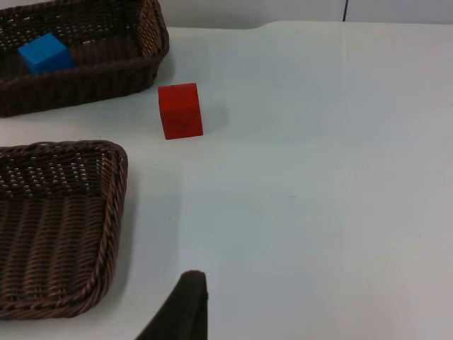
### Width across the red cube @ (x=178, y=99), please.
roughly 49 millimetres

### The blue cube @ (x=44, y=54) from the red cube @ (x=178, y=99), distance?
roughly 195 millimetres

